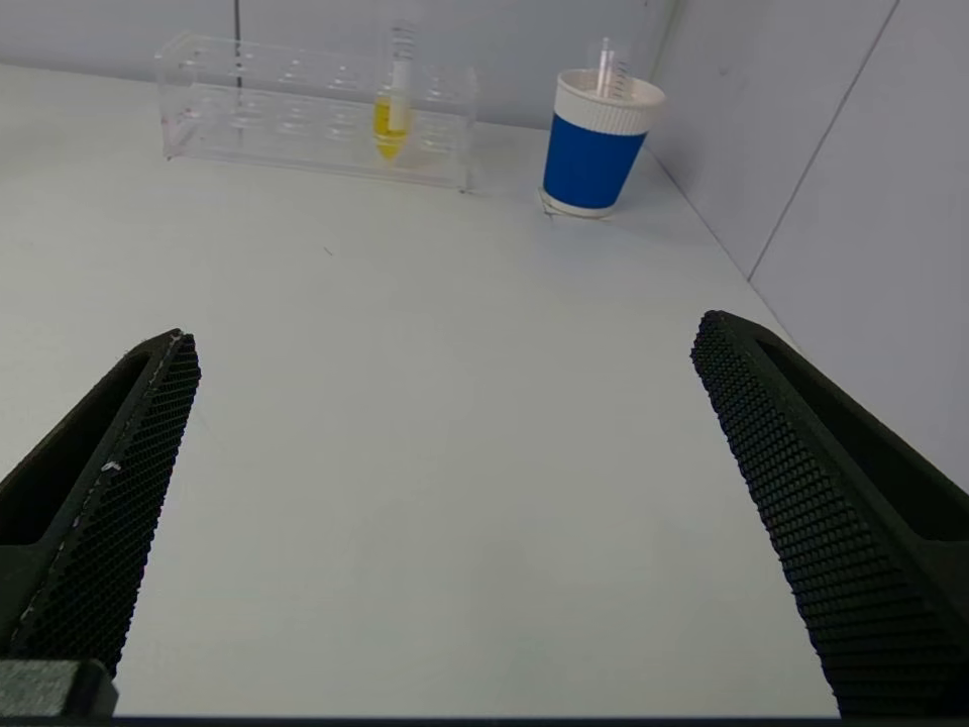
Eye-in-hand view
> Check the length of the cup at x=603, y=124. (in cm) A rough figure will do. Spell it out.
Nine centimetres.
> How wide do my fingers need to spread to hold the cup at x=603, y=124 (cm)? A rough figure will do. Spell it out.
Six centimetres.
